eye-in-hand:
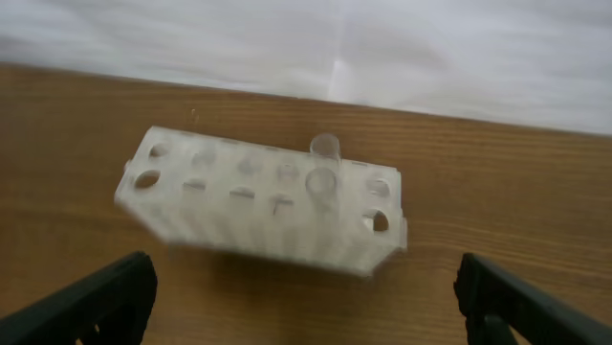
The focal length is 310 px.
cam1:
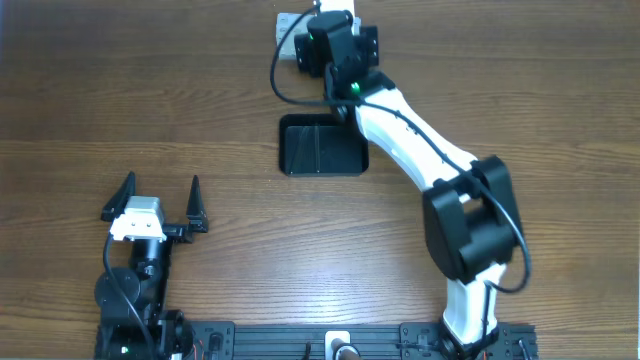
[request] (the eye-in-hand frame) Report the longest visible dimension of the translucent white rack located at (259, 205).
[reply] approximately 187 mm
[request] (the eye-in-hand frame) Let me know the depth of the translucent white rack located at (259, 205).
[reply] approximately 201 mm
